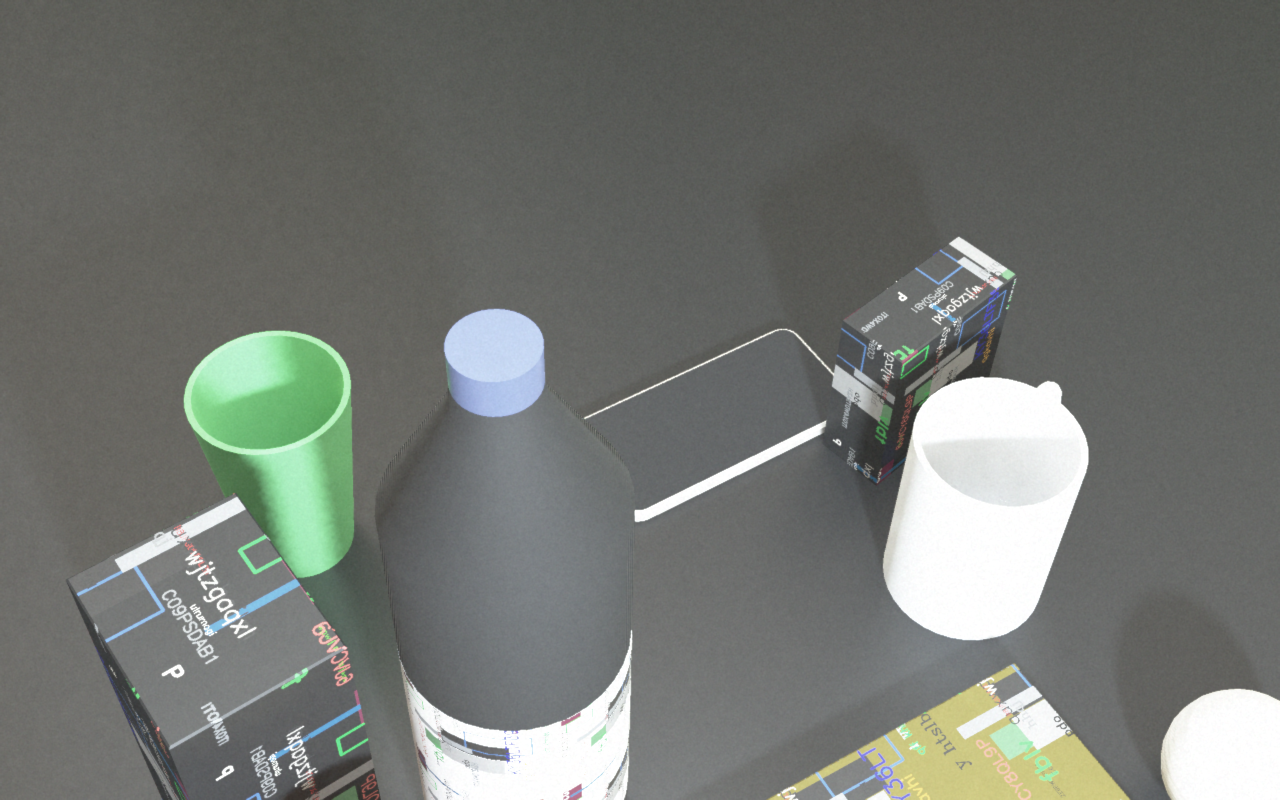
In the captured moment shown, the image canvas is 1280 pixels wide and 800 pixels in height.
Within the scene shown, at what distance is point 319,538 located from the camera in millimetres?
783

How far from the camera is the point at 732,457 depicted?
2.790 ft

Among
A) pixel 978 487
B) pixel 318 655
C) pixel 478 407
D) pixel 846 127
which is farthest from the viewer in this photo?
pixel 846 127

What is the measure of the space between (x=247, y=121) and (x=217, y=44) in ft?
0.280

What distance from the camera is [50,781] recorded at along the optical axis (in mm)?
731

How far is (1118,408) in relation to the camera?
88.9cm

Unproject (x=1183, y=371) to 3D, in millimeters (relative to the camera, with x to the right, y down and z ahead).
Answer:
(305, -16, 907)

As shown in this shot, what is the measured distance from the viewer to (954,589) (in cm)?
76.2

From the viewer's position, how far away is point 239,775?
23.11 inches

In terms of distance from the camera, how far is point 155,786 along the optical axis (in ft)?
2.397

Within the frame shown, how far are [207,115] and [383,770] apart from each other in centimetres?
48.7

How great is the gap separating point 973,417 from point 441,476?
0.351 metres

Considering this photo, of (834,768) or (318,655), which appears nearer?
(318,655)

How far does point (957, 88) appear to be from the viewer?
3.504 feet

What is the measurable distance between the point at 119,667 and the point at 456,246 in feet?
1.442

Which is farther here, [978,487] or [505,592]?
[978,487]

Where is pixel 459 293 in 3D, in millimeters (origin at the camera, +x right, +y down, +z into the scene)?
(-104, -62, 936)

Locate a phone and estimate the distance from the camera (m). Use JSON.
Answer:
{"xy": [718, 419], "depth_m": 0.867}

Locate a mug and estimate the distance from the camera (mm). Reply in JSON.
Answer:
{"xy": [970, 542], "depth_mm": 733}
